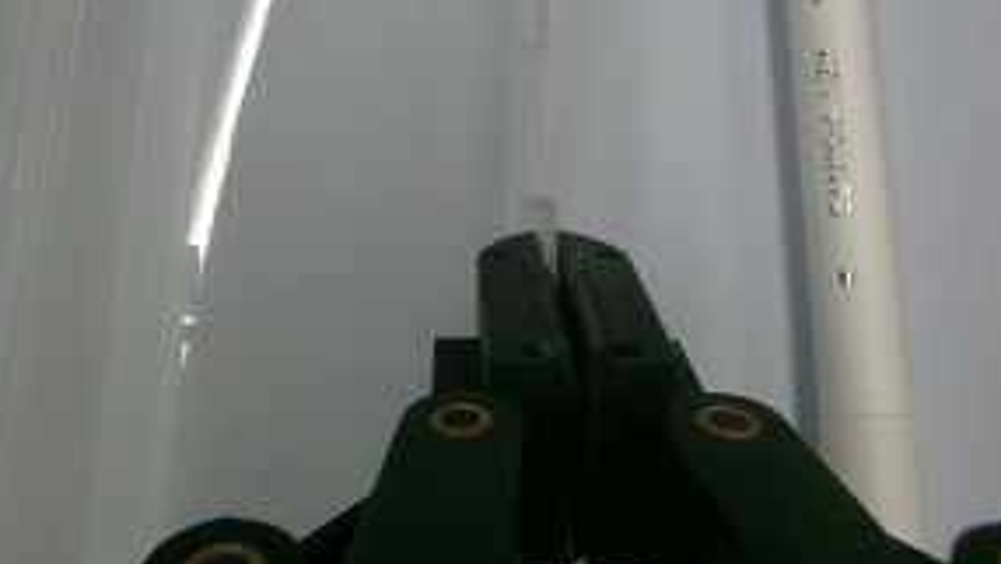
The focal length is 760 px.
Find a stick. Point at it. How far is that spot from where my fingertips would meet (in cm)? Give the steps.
Where the fingertips would meet: at (544, 296), depth ≈ 11.4 cm
Stick: at (834, 155), depth ≈ 12.1 cm
Forward = object depth - fingertip depth = 12.1 - 11.4 = 0.7 cm
Right of the fingertips ≈ 4.7 cm
Down from the fingertips ≈ -2.2 cm
Straight-line distance = √(forward² + right² + down²) = √(0.7² + 4.7² + (-2.2)²) = 5.2 cm
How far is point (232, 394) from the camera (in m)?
0.132
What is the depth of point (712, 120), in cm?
13.5
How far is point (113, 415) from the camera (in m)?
0.134
